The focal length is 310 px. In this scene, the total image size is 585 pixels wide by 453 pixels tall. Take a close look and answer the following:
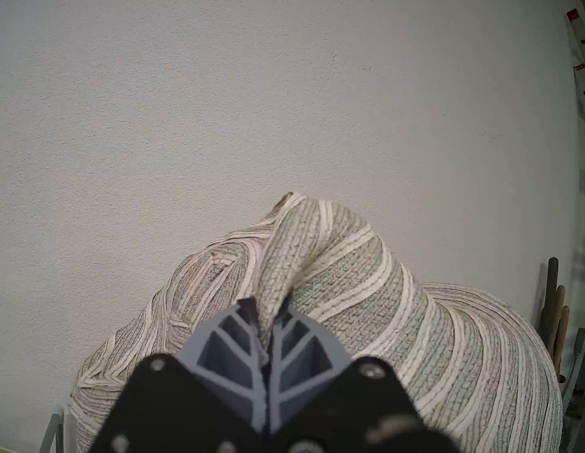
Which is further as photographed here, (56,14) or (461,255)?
(461,255)

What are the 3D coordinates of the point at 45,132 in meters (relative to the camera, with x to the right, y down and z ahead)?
(-0.382, -0.147, 0.404)

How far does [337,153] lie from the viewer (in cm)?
62.5

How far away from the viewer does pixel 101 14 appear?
428mm

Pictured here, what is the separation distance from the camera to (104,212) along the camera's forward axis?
0.449 meters

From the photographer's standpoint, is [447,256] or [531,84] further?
[531,84]

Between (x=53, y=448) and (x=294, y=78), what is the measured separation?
0.798m

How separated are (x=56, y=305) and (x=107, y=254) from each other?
0.116 metres

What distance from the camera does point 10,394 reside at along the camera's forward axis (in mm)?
381

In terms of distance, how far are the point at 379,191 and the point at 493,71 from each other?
0.598 meters

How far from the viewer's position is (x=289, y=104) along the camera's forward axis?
57.9 cm

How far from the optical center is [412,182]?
28.00 inches

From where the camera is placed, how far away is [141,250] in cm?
47.4

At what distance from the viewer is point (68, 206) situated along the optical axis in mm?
425

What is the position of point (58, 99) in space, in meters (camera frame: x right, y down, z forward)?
(-0.365, -0.201, 0.410)

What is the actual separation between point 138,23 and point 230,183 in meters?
0.319

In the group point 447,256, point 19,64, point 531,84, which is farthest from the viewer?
point 531,84

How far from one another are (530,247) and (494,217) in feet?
0.806

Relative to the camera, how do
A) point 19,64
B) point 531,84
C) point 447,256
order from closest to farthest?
point 19,64, point 447,256, point 531,84

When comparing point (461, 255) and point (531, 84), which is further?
point (531, 84)

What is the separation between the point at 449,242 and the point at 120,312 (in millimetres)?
749

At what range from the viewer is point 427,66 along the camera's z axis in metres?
0.730

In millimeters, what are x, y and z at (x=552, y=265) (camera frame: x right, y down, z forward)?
(890, 134, 966)
